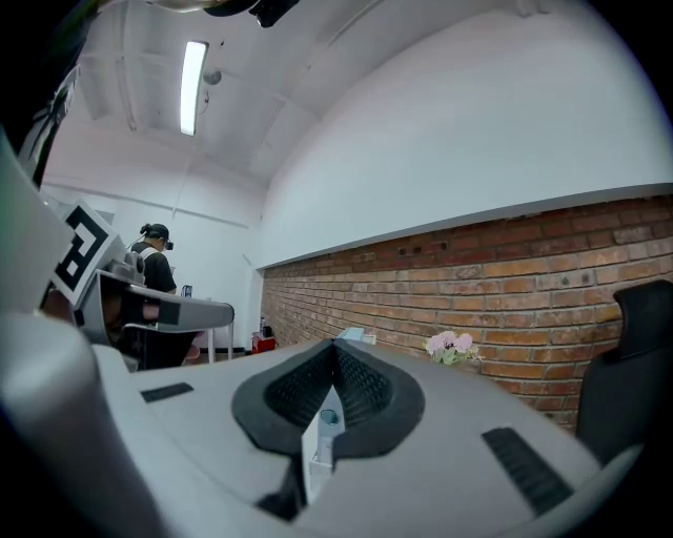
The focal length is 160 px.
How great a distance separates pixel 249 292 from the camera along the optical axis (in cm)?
229.2

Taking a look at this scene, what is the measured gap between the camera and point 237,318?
85.81 inches

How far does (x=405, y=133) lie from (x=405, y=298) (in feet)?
2.606

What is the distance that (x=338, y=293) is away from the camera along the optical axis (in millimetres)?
1023

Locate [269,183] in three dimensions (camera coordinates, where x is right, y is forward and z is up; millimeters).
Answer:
(-1281, 2686, 1531)

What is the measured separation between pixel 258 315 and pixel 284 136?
2651 mm

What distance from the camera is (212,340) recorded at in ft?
4.230

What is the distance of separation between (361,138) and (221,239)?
7.861 feet

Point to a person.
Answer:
(156, 269)

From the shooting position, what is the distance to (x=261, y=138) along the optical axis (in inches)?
68.65

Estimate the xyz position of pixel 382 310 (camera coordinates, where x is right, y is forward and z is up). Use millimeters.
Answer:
(222, 757, -231)

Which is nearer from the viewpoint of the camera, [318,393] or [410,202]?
[318,393]

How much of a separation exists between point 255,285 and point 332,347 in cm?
261.7

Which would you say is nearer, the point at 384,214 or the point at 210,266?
the point at 384,214

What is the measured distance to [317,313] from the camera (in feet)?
3.819

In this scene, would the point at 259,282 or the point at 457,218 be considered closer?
the point at 457,218

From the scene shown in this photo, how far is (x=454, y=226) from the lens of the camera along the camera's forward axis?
0.509 meters

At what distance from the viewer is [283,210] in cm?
171.3
